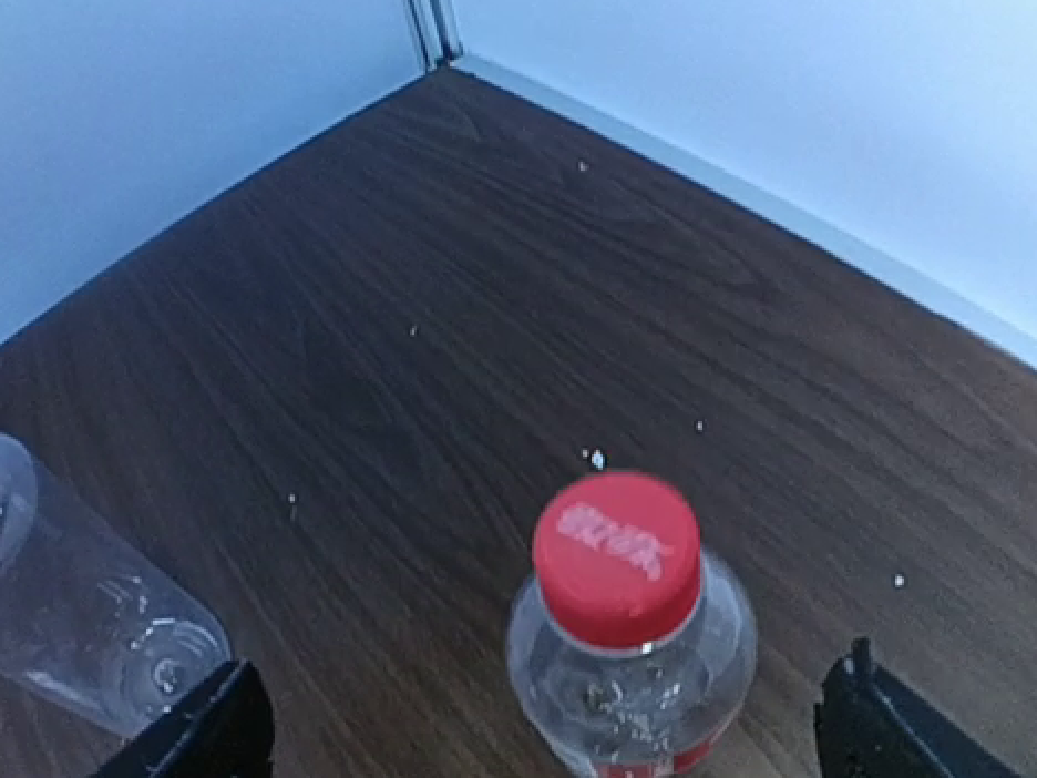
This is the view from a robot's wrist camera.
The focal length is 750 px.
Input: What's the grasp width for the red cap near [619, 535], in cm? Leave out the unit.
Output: 2.8
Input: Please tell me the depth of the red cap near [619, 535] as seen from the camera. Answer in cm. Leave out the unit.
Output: 12.5
